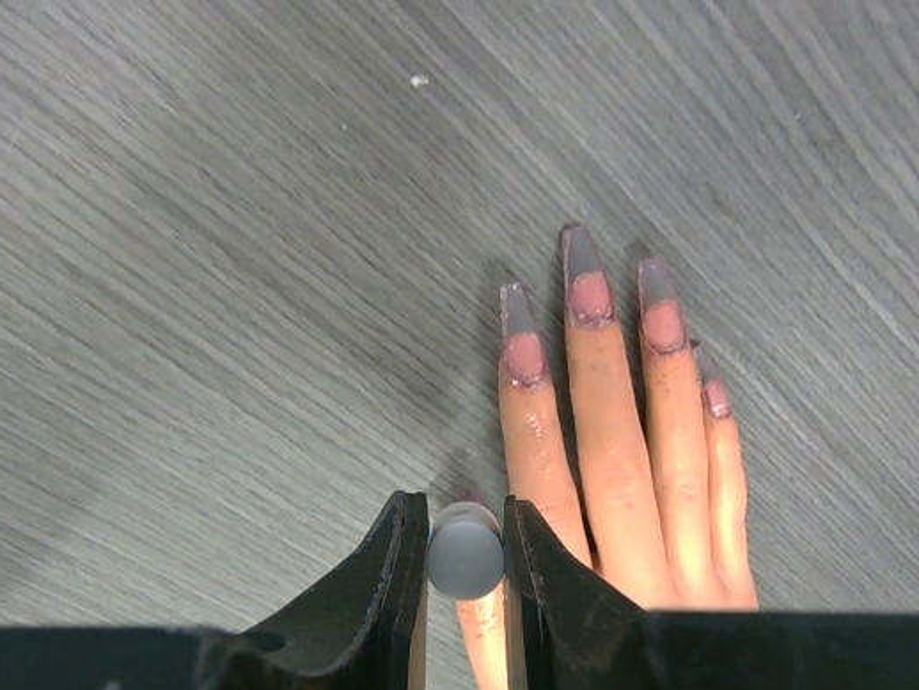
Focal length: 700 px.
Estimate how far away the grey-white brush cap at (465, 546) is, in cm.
15.0
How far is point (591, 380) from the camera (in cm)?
16.8
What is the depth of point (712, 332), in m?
0.184
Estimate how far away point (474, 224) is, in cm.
16.3
